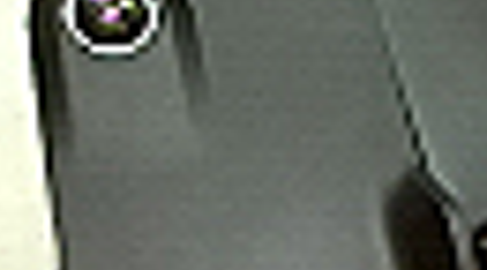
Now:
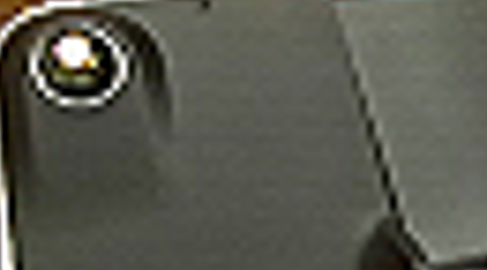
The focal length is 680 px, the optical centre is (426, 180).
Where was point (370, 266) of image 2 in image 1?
[400, 213]
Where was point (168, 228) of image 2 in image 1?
[201, 175]
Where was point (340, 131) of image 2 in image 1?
[368, 81]
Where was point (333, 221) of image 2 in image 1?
[362, 169]
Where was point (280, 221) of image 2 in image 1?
[311, 168]
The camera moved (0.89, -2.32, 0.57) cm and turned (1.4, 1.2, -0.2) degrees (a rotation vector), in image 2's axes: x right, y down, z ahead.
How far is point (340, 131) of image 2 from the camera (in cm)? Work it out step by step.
Same point in image 1: (368, 81)
Lens distortion: small
With the camera's turn undone = (368, 81) rotated by (-1.4, -1.2, 0.2) degrees = (354, 98)
Parallax in y = 98 - 131 = -33 px
Pixels from centre = 98 - 180 = -82 px
Depth = (focal length · move down - pixels from centre · move ahead) / parallax = (680 · (-2.32) - (-82) · 0.57) / (-33) = (-1577.6 - (-46.74)) / (-33) = -1530.86 / (-33) = 46.4 cm
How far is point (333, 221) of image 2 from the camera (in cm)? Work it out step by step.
Same point in image 1: (362, 169)
Lens distortion: small
With the camera's turn undone = (362, 169) rotated by (-1.4, -1.2, 0.2) degrees = (348, 185)
Parallax in y = 185 - 221 = -36 px
Pixels from centre = 185 - 180 = 5 px
Depth = (focal length · move down - pixels from centre · move ahead) / parallax = (680 · (-2.32) - 5 · 0.57) / (-36) = (-1577.6 - 2.85) / (-36) = -1580.45 / (-36) = 43.9 cm
